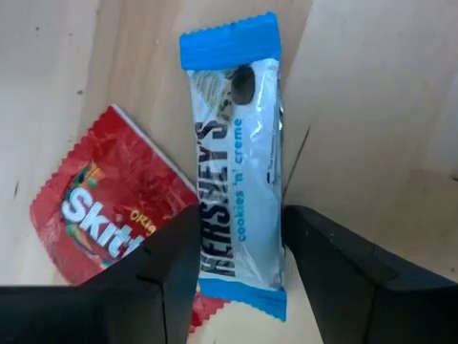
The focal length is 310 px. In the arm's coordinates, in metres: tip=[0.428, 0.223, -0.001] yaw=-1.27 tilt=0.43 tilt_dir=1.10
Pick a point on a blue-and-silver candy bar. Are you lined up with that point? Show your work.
Blue-and-silver candy bar: at (237, 182)
Spot straight below the gripper: (255, 223)
Offset right in the image ≈ -0.003 m
Offset up in the image ≈ 0.015 m
Image right, in the arm's axes = (cos(yaw), sin(yaw)) = (cos(-1.27), sin(-1.27)) = (0.296, -0.955)
Image up, in the arm's axes = (-sin(yaw), cos(yaw)) = (0.955, 0.296)
Move = offset right · image right + offset up · image up = -0.003 · (0.296, -0.955) + 0.015 · (0.955, 0.296) = (0.013, 0.007) m
Target = tip + move = (0.428, 0.223) + (0.013, 0.007) = (0.441, 0.230) m
Distance to move = √(0.013² + 0.007²) = 0.015 m
Lined up (within 0.02 m)? 0.015 < 0.02, so yes
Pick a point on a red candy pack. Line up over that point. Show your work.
Red candy pack: at (114, 240)
Spot straight below the gripper: (255, 223)
Offset right in the image ≈ -0.050 m
Offset up in the image ≈ -0.007 m
Image right, in the arm's axes = (cos(yaw), sin(yaw)) = (cos(-1.27), sin(-1.27)) = (0.296, -0.955)
Image up, in the arm's axes = (-sin(yaw), cos(yaw)) = (0.955, 0.296)
Move = offset right · image right + offset up · image up = -0.050 · (0.296, -0.955) + (-0.007) · (0.955, 0.296) = (-0.021, 0.046) m
Target = tip + move = (0.428, 0.223) + (-0.021, 0.046) = (0.407, 0.269) m
Distance to move = √((-0.021)² + 0.046²) = 0.051 m
Already lined up (within 0.02 m)? 0.051 ≥ 0.02, so no
